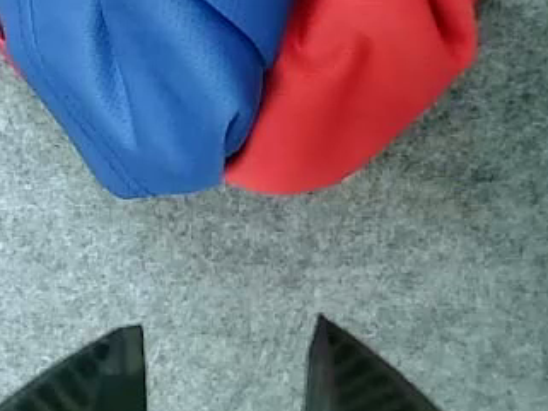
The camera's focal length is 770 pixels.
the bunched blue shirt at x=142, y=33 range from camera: 18 centimeters
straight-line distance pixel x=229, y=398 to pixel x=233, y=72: 12 centimeters
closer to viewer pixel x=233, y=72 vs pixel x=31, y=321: pixel x=233, y=72
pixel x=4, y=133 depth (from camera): 24 centimeters
